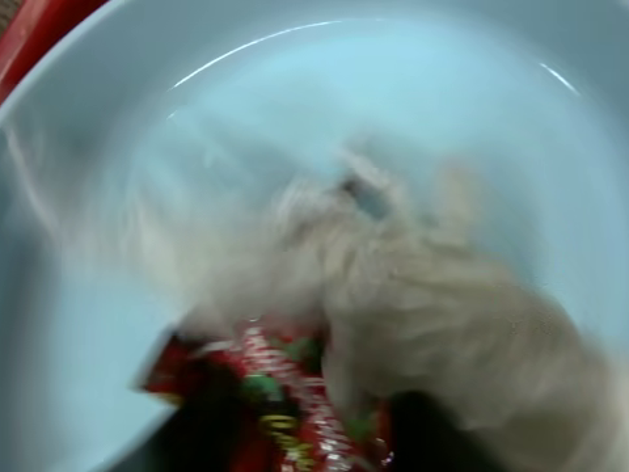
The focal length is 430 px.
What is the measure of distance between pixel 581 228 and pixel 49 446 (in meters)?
0.14

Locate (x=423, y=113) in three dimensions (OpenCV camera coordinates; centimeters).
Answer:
(2.4, -2.7, 9.5)

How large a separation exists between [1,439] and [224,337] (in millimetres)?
51

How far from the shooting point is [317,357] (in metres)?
0.08

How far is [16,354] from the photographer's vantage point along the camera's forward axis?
8.7cm

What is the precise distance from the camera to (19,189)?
3.08 inches

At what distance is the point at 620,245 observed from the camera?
0.11 m

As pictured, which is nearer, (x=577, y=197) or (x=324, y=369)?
(x=324, y=369)

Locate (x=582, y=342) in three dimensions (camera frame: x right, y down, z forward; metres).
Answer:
(0.067, 0.027, 0.105)

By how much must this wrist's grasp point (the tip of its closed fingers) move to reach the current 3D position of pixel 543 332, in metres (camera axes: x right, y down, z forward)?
(0.055, -0.011, 0.004)

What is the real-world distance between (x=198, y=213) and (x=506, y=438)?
0.273 feet

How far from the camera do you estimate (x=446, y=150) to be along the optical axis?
0.10 metres

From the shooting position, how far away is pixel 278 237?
0.293ft

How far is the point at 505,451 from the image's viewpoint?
93mm

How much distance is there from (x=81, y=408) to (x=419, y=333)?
76 mm

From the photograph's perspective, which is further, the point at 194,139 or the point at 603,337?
the point at 603,337

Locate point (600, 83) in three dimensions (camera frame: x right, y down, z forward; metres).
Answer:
(0.065, -0.035, 0.096)

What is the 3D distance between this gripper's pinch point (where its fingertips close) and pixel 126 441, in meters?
0.04

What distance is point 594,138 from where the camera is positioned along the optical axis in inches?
4.03

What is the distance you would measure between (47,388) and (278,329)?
0.175 feet

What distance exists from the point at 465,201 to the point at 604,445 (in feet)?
0.21

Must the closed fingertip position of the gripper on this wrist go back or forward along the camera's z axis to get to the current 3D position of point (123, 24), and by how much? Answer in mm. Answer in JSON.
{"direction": "back", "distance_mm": 24}

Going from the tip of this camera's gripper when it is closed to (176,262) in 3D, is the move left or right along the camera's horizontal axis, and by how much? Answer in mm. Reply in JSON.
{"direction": "left", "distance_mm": 28}

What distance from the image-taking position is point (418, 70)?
94 millimetres
